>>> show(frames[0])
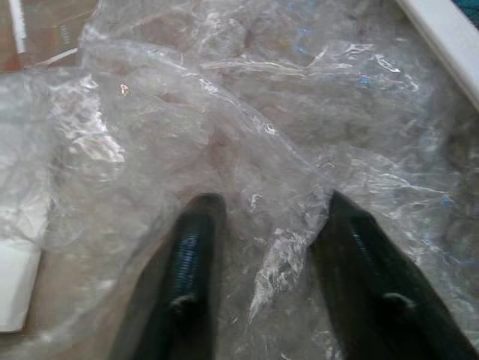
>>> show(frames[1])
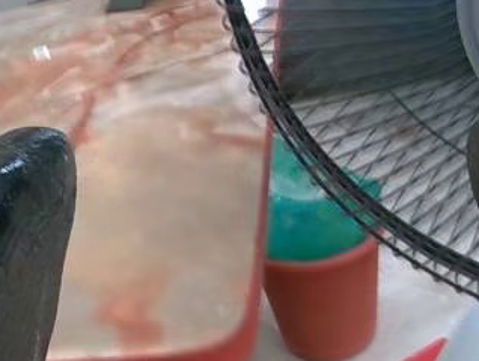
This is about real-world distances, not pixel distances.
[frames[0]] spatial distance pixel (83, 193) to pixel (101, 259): 0.022 metres
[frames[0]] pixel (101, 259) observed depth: 0.091 metres
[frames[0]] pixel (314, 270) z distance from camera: 0.086 metres
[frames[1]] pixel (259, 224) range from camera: 0.303 metres
